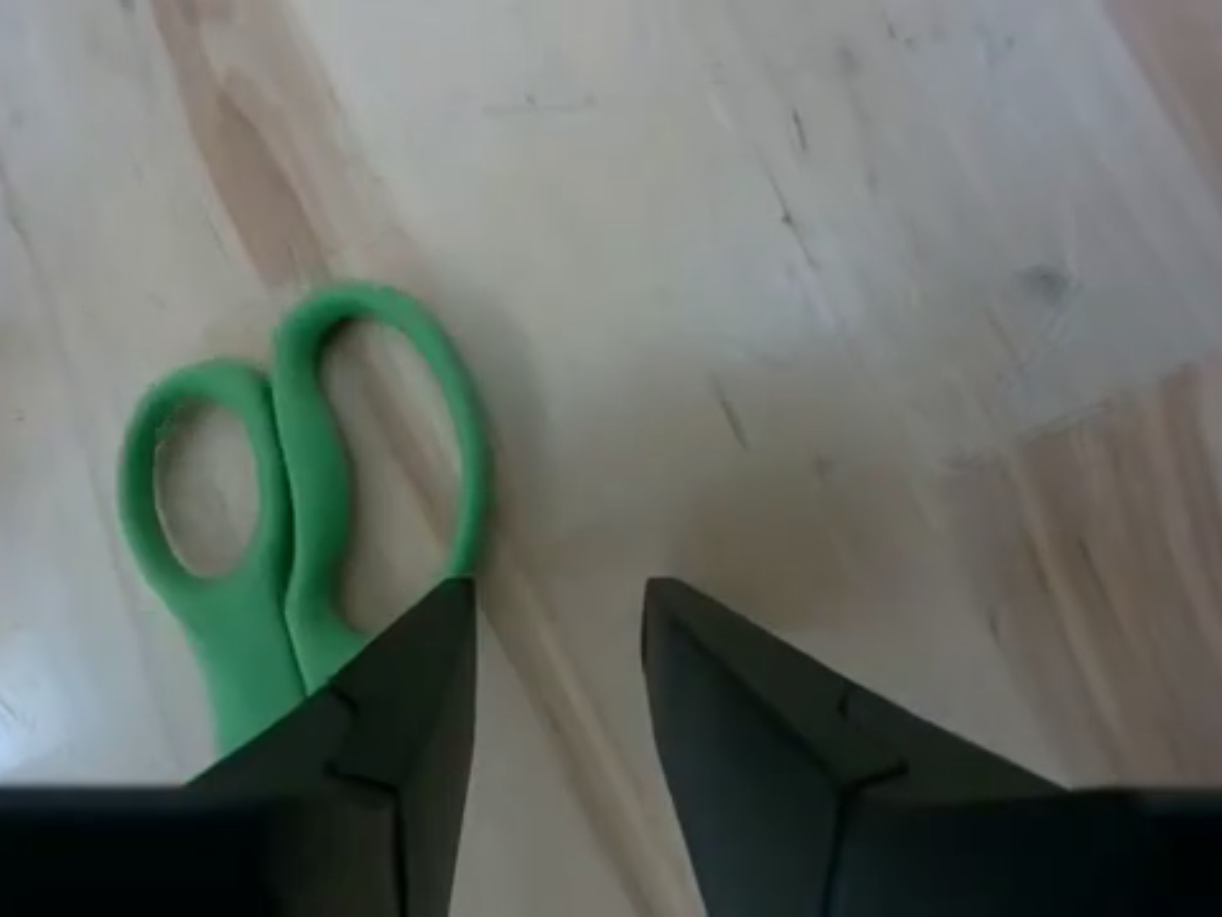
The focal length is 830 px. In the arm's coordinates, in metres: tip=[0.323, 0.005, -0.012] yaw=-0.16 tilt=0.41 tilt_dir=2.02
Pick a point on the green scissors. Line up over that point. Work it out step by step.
Green scissors: pixel (273, 640)
Where the gripper would land: (570, 603)
Error right in the picture ≈ -0.044 m
Error up in the picture ≈ -0.007 m
Picture right, in the arm's axes = (cos(yaw), sin(yaw)) = (cos(-0.16), sin(-0.16)) = (0.987, -0.159)
Picture up, in the arm's axes = (-sin(yaw), cos(yaw)) = (0.159, 0.987)
Move = error right × picture right + error up × picture up = -0.044 × (0.987, -0.159) + (-0.007) × (0.159, 0.987) = (-0.045, 0.000) m
Goal = tip + move = (0.323, 0.005) + (-0.045, 0.000) = (0.278, 0.005) m
Length of the move = √((-0.045)² + 0.000²) = 0.045 m
Lined up before moving (within 0.02 m)? 0.045 ≥ 0.02, so no
